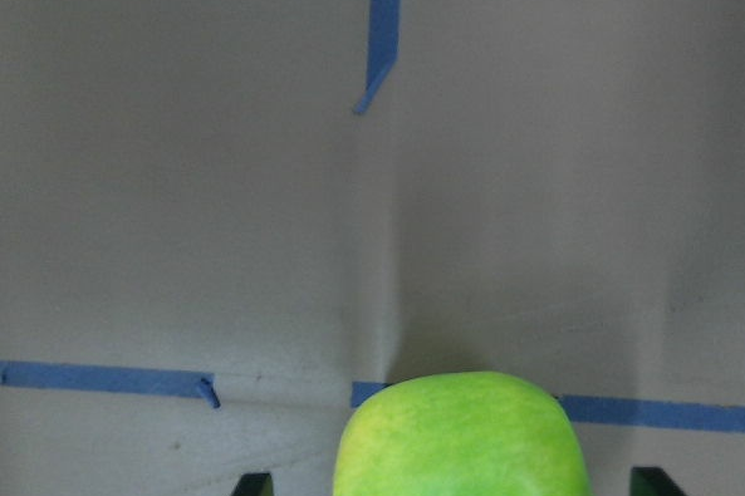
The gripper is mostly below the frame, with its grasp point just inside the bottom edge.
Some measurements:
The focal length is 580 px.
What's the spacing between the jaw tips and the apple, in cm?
0.8 centimetres
